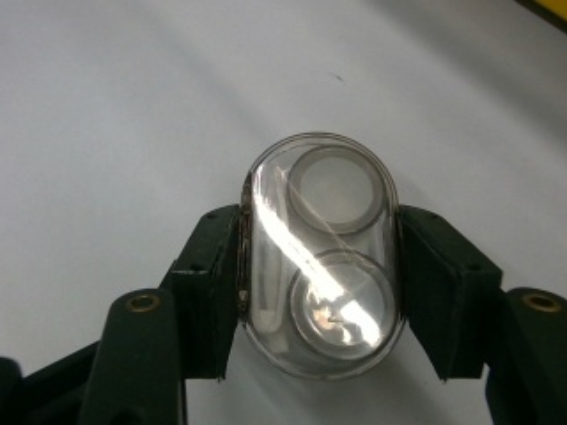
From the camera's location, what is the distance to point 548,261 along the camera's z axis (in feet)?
0.401

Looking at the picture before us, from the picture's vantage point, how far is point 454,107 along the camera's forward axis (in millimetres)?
148

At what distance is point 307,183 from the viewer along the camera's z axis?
8.4 cm

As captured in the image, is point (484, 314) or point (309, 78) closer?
point (484, 314)

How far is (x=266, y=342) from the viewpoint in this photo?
0.258ft

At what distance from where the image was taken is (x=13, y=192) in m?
0.134

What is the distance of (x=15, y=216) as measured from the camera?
0.428ft

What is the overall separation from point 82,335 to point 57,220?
0.134 feet

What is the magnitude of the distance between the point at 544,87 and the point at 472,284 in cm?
12.8

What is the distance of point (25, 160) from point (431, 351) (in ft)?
0.480

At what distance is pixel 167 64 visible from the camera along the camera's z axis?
0.158 metres

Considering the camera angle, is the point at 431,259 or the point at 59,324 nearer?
the point at 431,259

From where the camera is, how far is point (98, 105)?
0.150 metres

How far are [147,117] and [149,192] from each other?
0.032m

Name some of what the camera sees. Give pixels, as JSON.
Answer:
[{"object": "small clear case", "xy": [323, 257]}]

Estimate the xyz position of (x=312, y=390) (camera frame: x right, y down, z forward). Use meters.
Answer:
(0.008, 0.050, 0.108)

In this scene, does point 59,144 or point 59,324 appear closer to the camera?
point 59,324

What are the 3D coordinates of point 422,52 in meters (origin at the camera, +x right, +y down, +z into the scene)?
(0.058, -0.067, 0.160)
